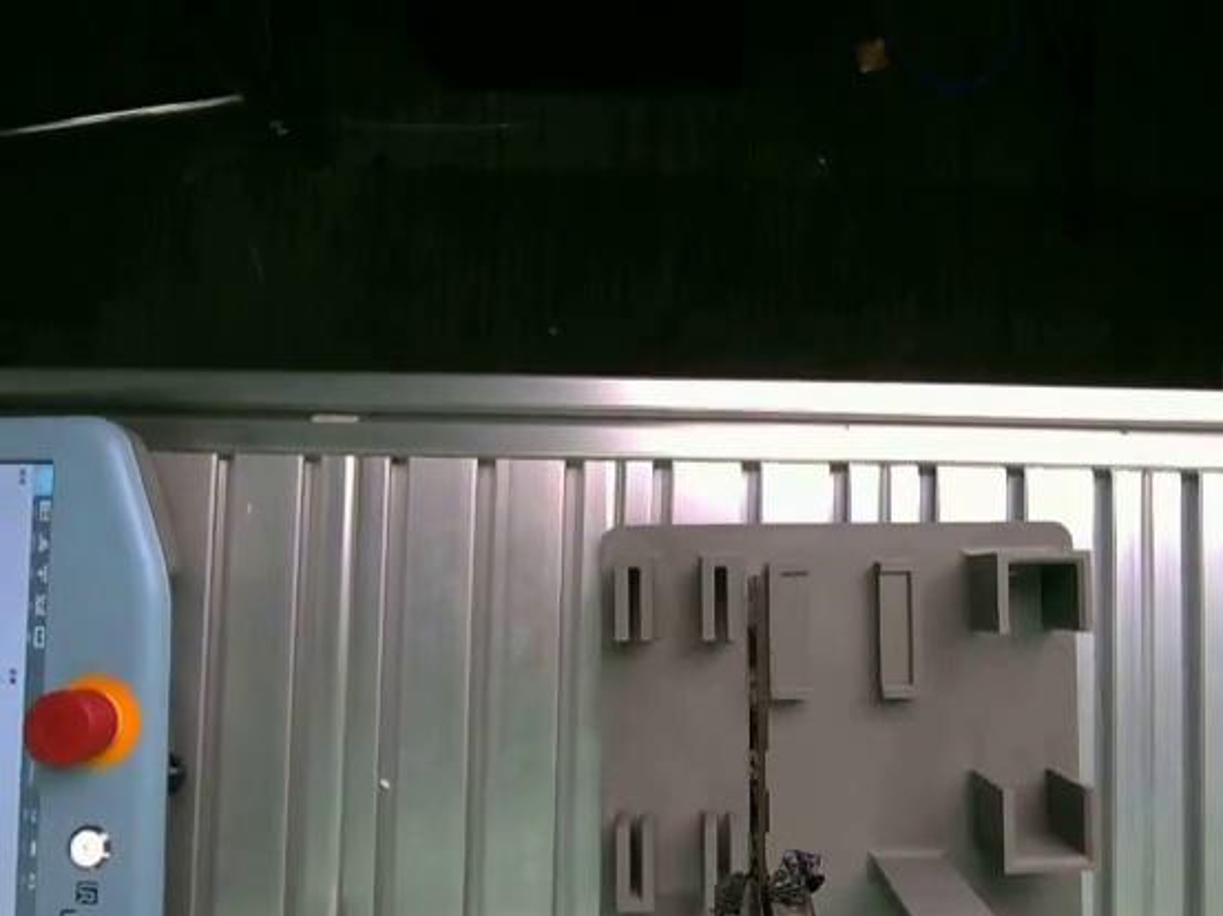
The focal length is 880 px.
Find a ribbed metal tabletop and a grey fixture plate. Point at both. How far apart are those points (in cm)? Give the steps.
Ribbed metal tabletop: at (445, 733), depth ≈ 38.6 cm
Grey fixture plate: at (852, 764), depth ≈ 37.8 cm
Gap across the image ≈ 17.8 cm
Depth gap = 38.6 − 37.8 = 0.8 cm
Distance = √(gap across the image² + depth gap²) = √(17.8² + 0.8²) = 17.8 cm
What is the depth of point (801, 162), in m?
1.176
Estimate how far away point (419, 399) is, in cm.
39.1
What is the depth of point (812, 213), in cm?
117.1
